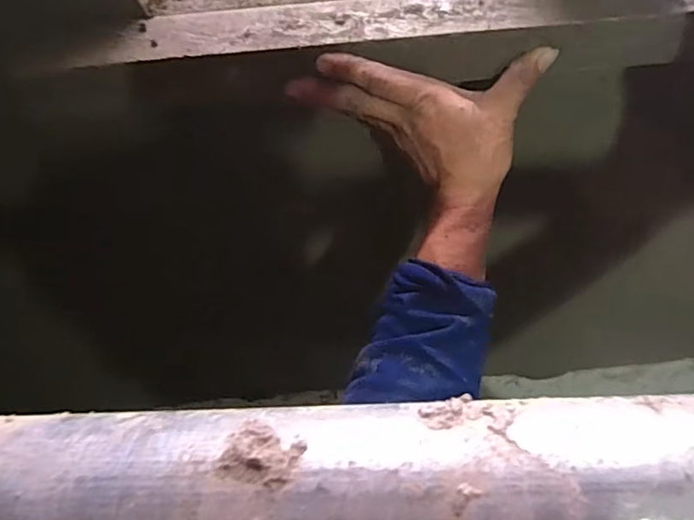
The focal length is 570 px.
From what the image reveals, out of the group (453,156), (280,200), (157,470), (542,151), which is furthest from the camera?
(280,200)

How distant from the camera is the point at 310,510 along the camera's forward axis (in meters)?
0.11

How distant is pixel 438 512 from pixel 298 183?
21.22 inches

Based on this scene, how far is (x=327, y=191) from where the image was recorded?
65.9 cm

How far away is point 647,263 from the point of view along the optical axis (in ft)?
2.72

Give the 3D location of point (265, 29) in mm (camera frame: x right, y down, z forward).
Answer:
(-53, -158, 404)

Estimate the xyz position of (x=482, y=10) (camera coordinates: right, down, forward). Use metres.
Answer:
(0.096, -0.171, 0.389)

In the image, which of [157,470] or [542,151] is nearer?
[157,470]

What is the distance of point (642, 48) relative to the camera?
0.39 metres

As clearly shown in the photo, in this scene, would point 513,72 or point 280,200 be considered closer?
point 513,72

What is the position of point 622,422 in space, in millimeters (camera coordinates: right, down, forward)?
(60, 36, 116)

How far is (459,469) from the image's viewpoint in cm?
11.3

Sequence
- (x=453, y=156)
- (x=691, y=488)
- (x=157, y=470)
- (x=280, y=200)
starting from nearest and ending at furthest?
(x=691, y=488) < (x=157, y=470) < (x=453, y=156) < (x=280, y=200)

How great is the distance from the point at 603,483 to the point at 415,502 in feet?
0.12

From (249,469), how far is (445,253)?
0.953 feet

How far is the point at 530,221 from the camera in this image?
0.69 metres

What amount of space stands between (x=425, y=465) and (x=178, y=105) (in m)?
0.43

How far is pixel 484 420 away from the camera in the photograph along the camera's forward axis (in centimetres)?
12.2

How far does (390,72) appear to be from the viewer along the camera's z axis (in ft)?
1.27

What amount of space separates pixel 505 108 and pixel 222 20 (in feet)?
0.68

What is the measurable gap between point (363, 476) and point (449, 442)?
0.064ft

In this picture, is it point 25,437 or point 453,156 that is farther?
point 453,156

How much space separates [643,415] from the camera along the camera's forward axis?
117 millimetres
